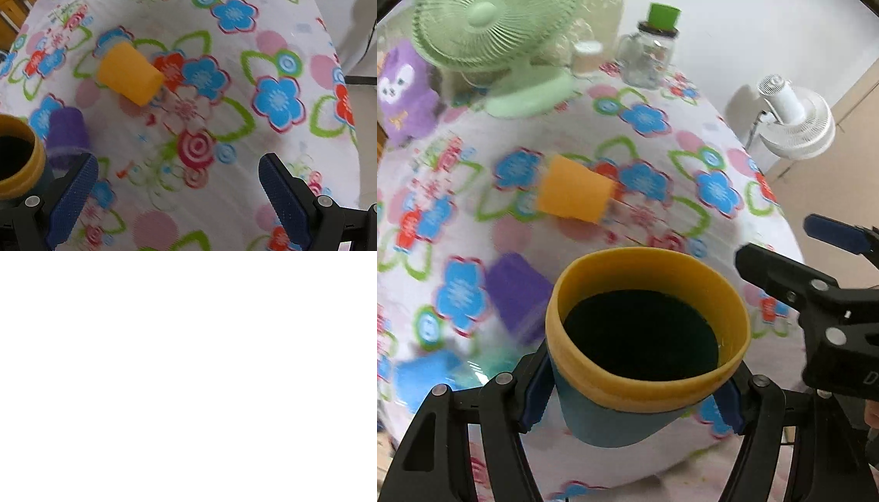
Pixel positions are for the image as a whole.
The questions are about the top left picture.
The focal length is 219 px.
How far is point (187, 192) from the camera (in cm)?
24.7
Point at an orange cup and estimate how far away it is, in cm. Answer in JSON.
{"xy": [128, 74], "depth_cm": 26.4}
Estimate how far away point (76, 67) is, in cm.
35.7
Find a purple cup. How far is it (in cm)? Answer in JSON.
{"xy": [68, 134], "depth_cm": 24.0}
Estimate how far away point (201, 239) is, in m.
0.219
